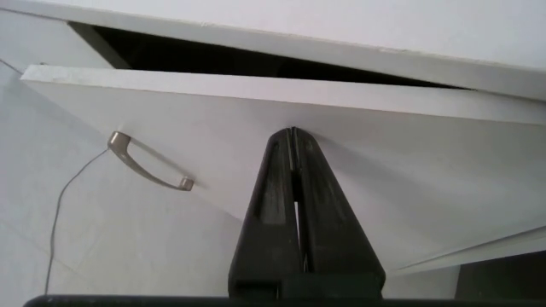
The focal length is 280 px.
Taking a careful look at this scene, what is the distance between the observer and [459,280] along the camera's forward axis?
715mm

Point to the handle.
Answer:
[150, 162]

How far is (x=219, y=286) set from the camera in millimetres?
776

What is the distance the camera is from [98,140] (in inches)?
45.43

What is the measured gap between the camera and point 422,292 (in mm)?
737

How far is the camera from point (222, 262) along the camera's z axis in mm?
800
